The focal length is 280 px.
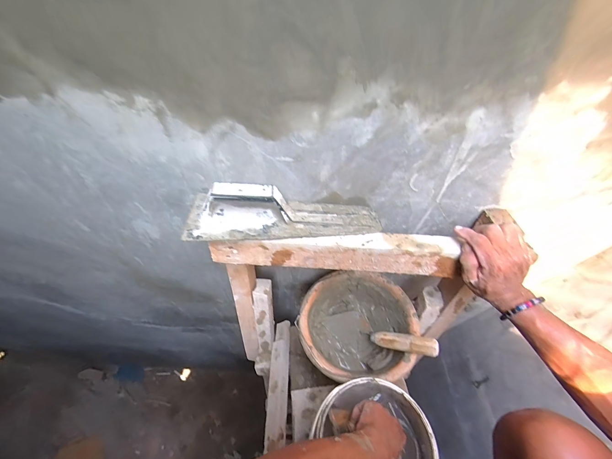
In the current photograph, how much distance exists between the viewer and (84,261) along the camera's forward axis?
2.471 feet

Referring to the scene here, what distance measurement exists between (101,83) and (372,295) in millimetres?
646

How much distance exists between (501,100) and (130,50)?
1.308 ft

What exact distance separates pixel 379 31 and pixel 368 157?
157 millimetres

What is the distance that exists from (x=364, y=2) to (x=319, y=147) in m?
0.164

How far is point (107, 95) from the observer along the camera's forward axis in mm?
332

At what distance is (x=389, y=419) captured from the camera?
44.8cm

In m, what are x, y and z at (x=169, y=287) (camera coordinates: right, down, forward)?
(-0.432, 0.182, 0.884)

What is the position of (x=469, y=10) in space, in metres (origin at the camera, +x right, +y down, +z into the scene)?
(0.141, -0.190, 0.243)

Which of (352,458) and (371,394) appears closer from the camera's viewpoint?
(352,458)

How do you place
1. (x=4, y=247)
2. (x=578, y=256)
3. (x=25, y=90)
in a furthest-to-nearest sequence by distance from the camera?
(x=4, y=247), (x=578, y=256), (x=25, y=90)

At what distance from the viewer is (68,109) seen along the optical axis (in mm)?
352

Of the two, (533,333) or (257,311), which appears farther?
(257,311)

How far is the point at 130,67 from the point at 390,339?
2.006 feet

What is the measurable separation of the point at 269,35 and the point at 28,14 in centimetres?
23.2

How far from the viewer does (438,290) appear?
0.617m

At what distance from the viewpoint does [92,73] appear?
0.311 m

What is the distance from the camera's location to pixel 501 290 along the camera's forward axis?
0.394 metres

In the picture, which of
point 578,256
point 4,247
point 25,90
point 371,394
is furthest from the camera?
point 4,247

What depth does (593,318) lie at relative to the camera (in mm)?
574

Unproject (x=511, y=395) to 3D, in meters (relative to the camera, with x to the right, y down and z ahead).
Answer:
(0.586, 0.473, 0.799)

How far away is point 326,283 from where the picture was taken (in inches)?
26.25

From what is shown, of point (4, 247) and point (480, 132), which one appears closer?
point (480, 132)
